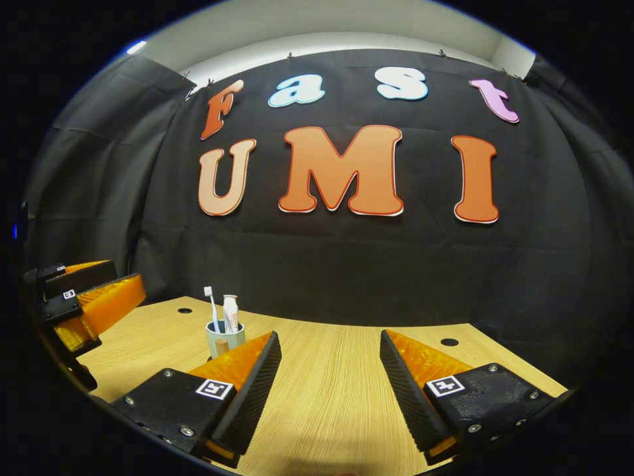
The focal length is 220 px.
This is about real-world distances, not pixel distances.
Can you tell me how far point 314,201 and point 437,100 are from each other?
0.535 meters

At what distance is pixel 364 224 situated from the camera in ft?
1.711

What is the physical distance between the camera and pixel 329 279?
0.559m

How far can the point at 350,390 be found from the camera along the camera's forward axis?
0.952ft

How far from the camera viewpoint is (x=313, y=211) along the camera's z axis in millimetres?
556

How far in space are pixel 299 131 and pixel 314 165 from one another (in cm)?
14.0

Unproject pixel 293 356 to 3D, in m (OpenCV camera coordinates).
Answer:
(-0.058, 0.309, 0.418)

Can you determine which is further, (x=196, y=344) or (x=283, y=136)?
(x=283, y=136)

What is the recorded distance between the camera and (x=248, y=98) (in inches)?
23.66

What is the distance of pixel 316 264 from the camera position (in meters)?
0.565

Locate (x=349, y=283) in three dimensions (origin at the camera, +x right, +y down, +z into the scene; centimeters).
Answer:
(8.7, 13.7, 54.7)

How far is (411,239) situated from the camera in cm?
49.4

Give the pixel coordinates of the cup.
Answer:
(232, 338)

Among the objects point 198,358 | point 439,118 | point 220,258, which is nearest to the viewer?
point 198,358

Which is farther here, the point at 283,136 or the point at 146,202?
the point at 146,202

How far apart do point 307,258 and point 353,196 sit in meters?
0.222

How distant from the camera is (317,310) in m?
0.579

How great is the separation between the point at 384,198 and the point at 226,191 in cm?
48.6
